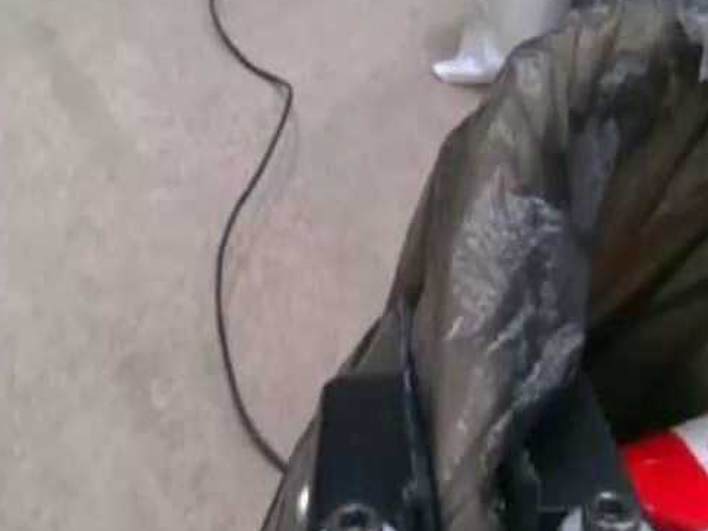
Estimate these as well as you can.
Tell me the distance from the viewpoint to the point at [612, 35].
Options: 3.4cm | 15.4cm | 7.2cm
15.4cm

What is the distance between the point at [53, 66] and the point at [437, 45], measured point to point?
Options: 204.5cm | 61.1cm | 33.4cm | 111.8cm
61.1cm

How far is it from the point at [314, 254] over to the point at [154, 305]?
Options: 7.4cm | 18.7cm | 11.8cm
18.7cm

Which one's nearer, the point at [342, 80] or the point at [16, 261]?
Options: the point at [342, 80] | the point at [16, 261]
the point at [16, 261]

Depth of the point at [53, 66] from the viewer?
Options: 117.5cm | 189.6cm
117.5cm

Find the depth of the point at [314, 254].
Options: 84.0cm | 281.2cm | 514.5cm | 153.7cm
84.0cm

Along the viewing direction, how far away is the point at [437, 45]?
Options: 23.0cm | 239.0cm | 109.4cm | 50.1cm
109.4cm

Determine whether the point at [154, 305] is positioned at a distance of less than 40cm from the camera.
Options: No | Yes
No

